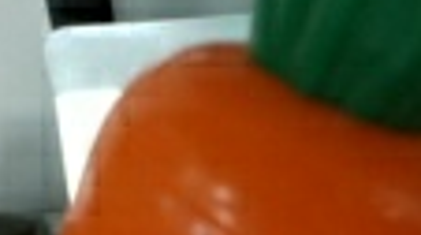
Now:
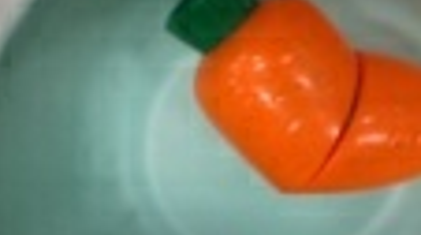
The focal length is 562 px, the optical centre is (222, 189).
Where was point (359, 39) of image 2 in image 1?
out of view
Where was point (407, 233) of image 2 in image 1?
out of view
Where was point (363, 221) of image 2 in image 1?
out of view
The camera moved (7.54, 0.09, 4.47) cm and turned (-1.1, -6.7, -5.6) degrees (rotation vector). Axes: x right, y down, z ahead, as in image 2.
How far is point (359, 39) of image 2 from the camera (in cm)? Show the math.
Match in image 1: out of view, so can't triangulate
Depth by eye ≈ 14.3 cm
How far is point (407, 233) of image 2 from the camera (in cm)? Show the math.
Match in image 1: out of view, so can't triangulate
Depth by eye ≈ 16.4 cm
